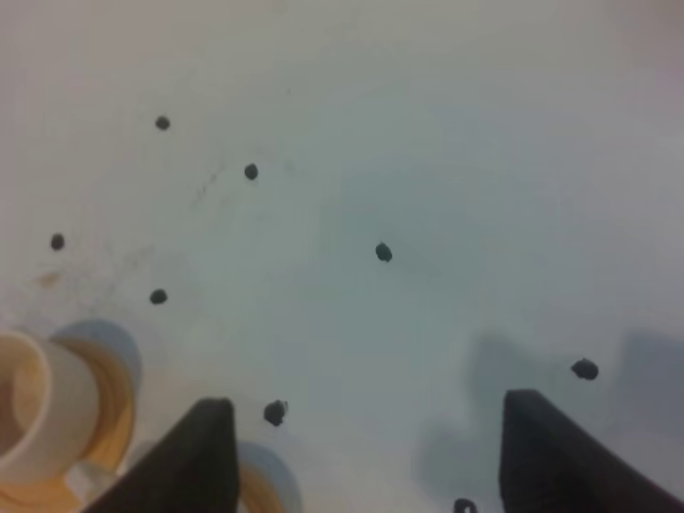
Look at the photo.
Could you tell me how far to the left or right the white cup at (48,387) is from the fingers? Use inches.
Looks like 4.2 inches left.

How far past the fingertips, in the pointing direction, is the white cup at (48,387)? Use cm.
I'd say 10.5 centimetres.

